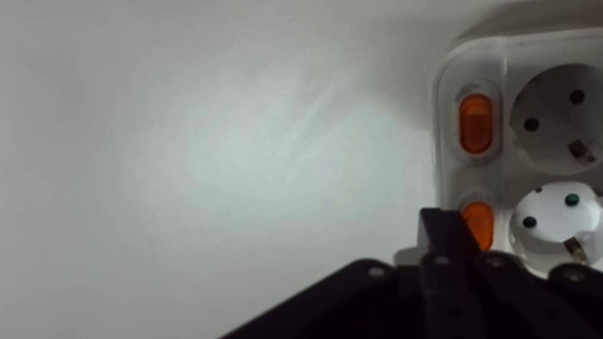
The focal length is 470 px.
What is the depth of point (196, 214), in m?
0.253
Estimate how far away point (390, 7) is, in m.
0.199
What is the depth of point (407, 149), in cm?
22.3
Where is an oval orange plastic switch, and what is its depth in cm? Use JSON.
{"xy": [477, 213], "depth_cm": 18.4}
